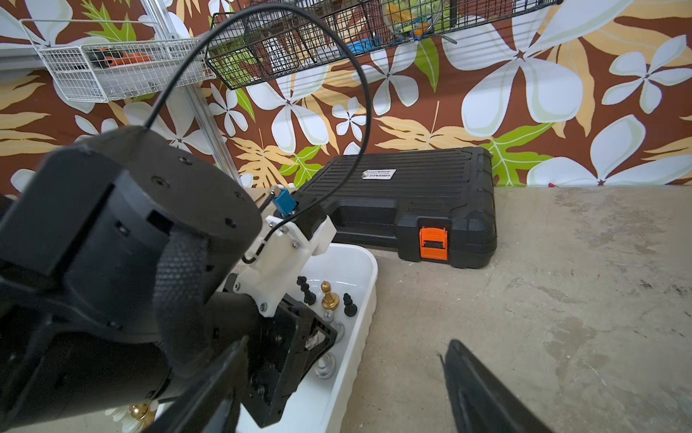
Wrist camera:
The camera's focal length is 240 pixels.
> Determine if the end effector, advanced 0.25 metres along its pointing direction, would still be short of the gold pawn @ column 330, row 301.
no
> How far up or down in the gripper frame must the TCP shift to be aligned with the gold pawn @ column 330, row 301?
down: 15.9 centimetres
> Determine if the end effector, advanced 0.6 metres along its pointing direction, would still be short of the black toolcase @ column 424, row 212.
no
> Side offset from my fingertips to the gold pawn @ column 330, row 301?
left: 2.1 centimetres
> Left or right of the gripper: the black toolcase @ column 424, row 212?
right
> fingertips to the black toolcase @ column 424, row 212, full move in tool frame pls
right: 11.0 centimetres, down: 6.2 centimetres, forward: 24.7 centimetres
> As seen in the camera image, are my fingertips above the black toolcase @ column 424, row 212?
no
